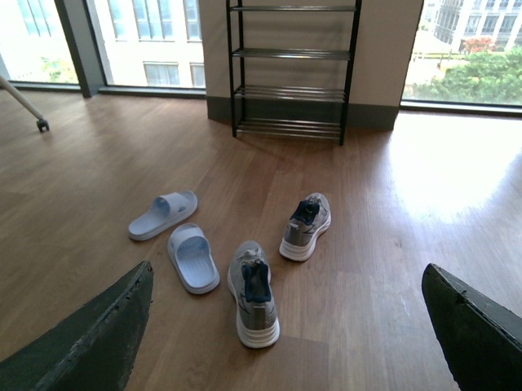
Depth reading at the sneaker seen at 249,269?
A: 24.7 inches
B: 11.3 inches
Answer: A
Does the sneaker seen at 249,269 surpass 1.2 inches in width?
A: Yes
B: No
Answer: A
How much distance separates the camera from the rack?
A: 14.0 inches
B: 30.0 inches
C: 138.3 inches
D: 64.4 inches
Answer: D
